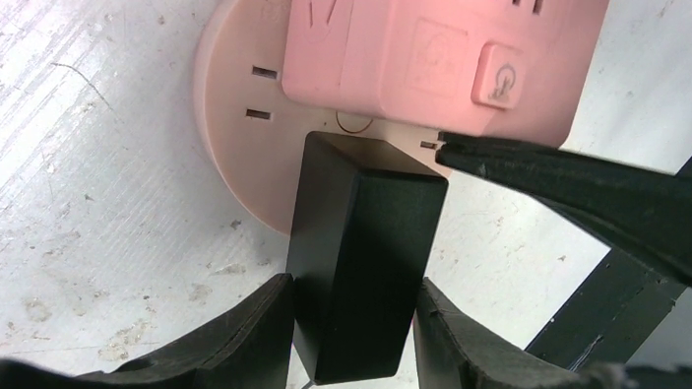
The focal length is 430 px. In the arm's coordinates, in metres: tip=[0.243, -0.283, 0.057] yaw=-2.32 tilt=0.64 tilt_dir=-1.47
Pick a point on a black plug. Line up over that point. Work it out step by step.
Black plug: at (366, 241)
Going straight down, the gripper lands at: (353, 284)
Error right in the image ~ -0.007 m, after correcting for the viewing angle (in raw pixels, the point is right of the landing spot)
Error up in the image ~ 0.028 m
Image right, in the arm's axes = (cos(yaw), sin(yaw)) = (cos(-2.32), sin(-2.32)) = (-0.681, -0.732)
Image up, in the arm's axes = (-sin(yaw), cos(yaw)) = (0.732, -0.681)
Move = error right * image right + error up * image up = -0.007 * (-0.681, -0.732) + 0.028 * (0.732, -0.681) = (0.025, -0.014) m
Target = tip + move = (0.243, -0.283) + (0.025, -0.014) = (0.268, -0.297) m
Length of the move = sqrt(0.025**2 + (-0.014)**2) = 0.029 m
Lined up to begin with (within 0.02 m)? 0.029 >= 0.02, so no
